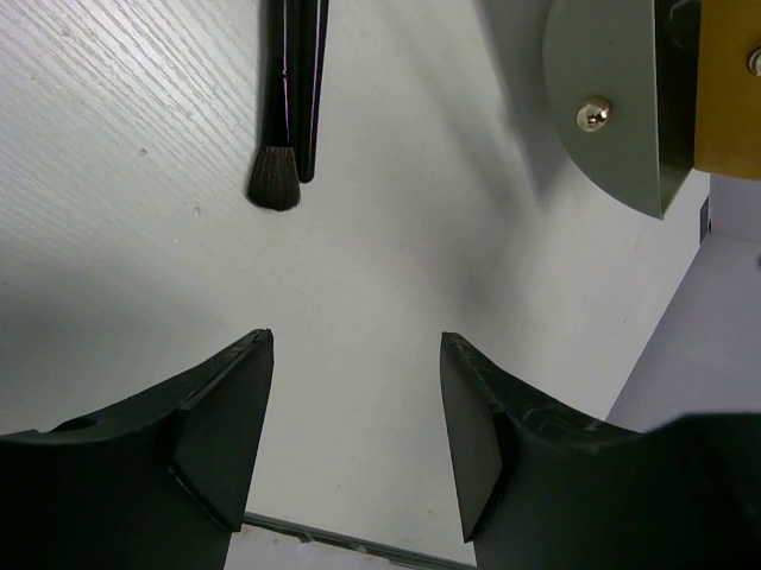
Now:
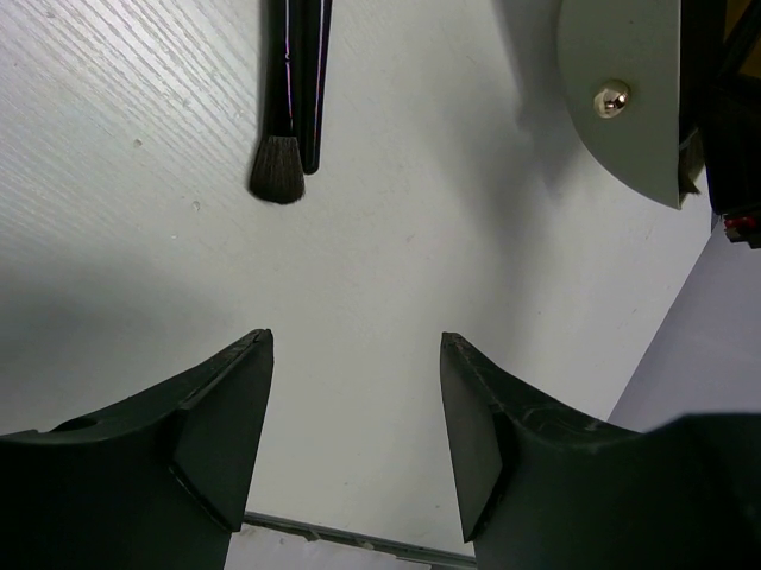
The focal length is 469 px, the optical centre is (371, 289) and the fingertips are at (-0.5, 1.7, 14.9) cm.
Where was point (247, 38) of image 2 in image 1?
[247, 55]
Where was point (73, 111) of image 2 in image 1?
[84, 121]
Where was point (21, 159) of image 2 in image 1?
[36, 166]
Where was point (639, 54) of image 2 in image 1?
[618, 72]
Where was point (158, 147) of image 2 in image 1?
[163, 156]
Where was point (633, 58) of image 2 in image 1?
[612, 76]
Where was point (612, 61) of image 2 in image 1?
[594, 78]
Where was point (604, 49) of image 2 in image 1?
[586, 67]
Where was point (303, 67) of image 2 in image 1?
[300, 81]
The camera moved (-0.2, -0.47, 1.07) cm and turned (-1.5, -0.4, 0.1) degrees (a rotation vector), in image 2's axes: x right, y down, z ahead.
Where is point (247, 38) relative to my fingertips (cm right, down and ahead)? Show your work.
In image 1: (247, 55)
Lens distortion: small
With the camera's turn undone = (247, 55) rotated by (1.5, 0.4, -0.1) degrees = (248, 40)
Shift in y = 40 − 38 = 2 px, too small to triangulate
Estimated depth ≈ 19.7 cm
Right of the camera ≈ -5.3 cm
Down from the camera ≈ -10.7 cm
From the fingertips = (right, down, depth) − fingertips = (-5.3, -10.7, 19.7) − (-0.5, 1.7, 14.9) = (-4.8, -12.4, 4.8) cm
Between the fingers? no
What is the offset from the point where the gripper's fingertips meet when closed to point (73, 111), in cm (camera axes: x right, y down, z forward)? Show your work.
In image 1: (84, 121)
Lens distortion: small
With the camera's turn undone = (84, 121) rotated by (1.5, 0.4, -0.1) degrees = (85, 108)
Shift in x = 85 − 73 = 12 px
Pixels from centre = 85 − 371 = -286 px
Depth = (focal length × move right − pixels from centre × move ahead) / shift = (469 × (-0.2) − (-286) × 1.07) / 12 = (-93.8 − (-306.02)) / 12 = 212.22 / 12 = 17.7 cm
Right of the camera ≈ -11.4 cm
Down from the camera ≈ -6.9 cm
From the fingertips = (right, down, depth) − fingertips = (-11.4, -6.9, 17.7) − (-0.5, 1.7, 14.9) = (-10.9, -8.6, 2.8) cm
Between the fingers? no
